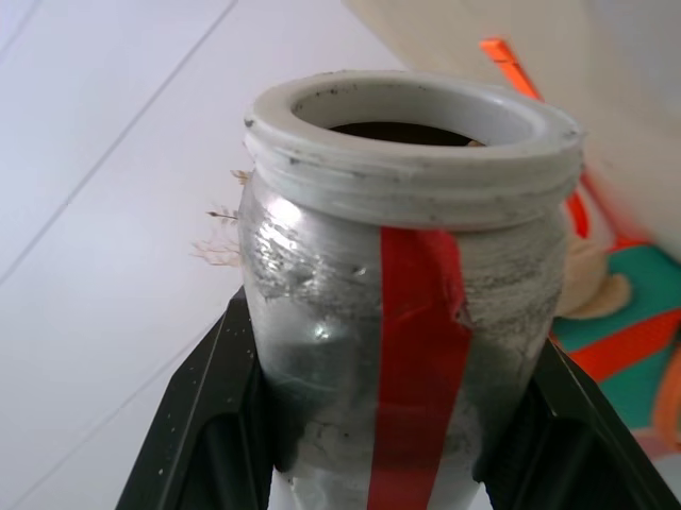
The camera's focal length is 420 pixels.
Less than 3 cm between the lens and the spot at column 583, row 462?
No
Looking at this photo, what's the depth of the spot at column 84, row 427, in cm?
The depth is 71.6 cm.
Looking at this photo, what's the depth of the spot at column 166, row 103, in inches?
Depth: 24.3 in.
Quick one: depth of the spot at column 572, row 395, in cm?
Roughly 6.2 cm from the viewpoint.
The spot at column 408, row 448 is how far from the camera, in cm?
Approximately 6.1 cm.
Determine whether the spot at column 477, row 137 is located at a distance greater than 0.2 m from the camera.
No
